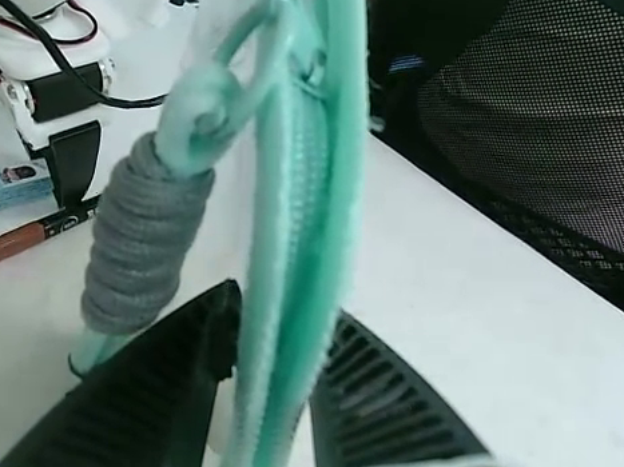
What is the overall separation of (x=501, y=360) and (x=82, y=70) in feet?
0.814

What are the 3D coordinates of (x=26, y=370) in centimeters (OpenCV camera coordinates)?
(-11.0, 5.3, 23.1)

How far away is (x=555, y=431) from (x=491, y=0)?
475 mm

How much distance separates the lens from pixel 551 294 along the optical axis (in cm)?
37.1

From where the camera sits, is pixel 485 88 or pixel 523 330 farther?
pixel 485 88

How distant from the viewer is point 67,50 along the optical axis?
22.5 cm

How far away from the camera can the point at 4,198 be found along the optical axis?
0.898 ft

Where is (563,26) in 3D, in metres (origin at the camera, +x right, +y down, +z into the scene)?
(0.246, -0.204, 0.596)

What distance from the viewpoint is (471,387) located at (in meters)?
0.305

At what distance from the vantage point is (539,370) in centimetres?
32.9

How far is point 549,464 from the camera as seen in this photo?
0.295m

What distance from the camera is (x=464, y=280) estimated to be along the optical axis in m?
0.351

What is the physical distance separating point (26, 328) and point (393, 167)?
240 mm

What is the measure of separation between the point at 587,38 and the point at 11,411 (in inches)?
22.97

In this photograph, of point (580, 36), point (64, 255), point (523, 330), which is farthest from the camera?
point (580, 36)

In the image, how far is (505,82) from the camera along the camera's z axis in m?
0.664

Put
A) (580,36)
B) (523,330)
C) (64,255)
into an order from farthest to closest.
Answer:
(580,36), (523,330), (64,255)

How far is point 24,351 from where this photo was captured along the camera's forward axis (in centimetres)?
23.5

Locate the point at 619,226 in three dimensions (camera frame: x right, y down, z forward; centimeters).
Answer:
(34.0, -0.9, 68.2)

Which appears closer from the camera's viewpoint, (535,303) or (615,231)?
(535,303)

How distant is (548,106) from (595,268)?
0.209 metres

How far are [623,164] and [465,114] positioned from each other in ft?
0.573
